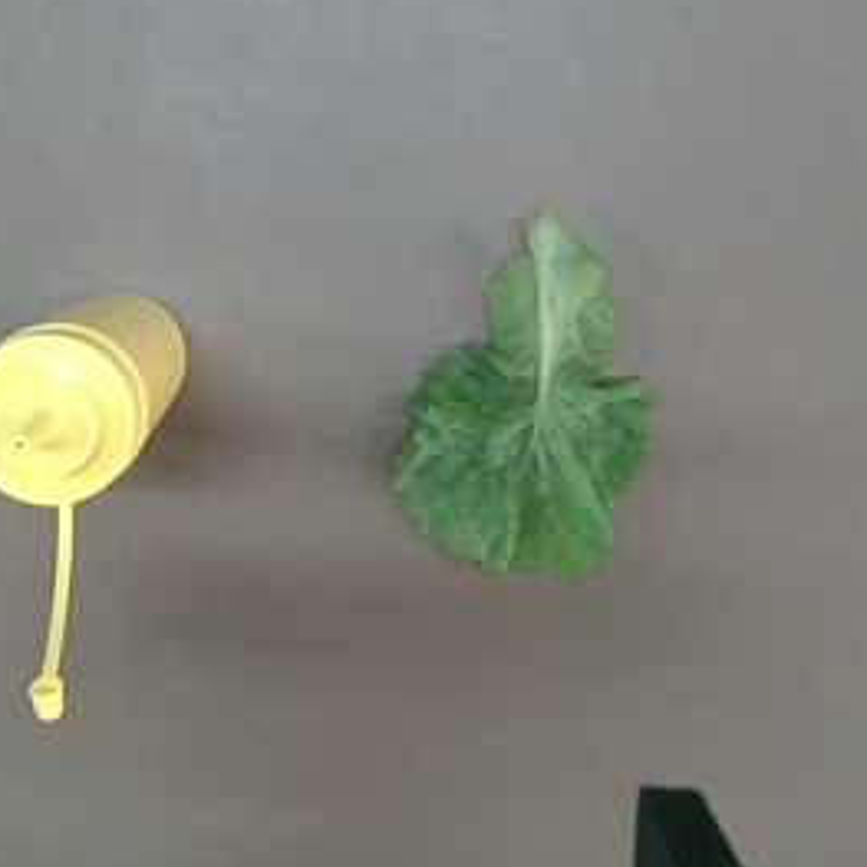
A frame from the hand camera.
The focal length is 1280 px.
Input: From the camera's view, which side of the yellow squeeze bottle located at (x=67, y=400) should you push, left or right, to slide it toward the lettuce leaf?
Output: left
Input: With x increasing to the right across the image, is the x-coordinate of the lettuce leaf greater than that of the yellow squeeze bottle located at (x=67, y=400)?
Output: yes
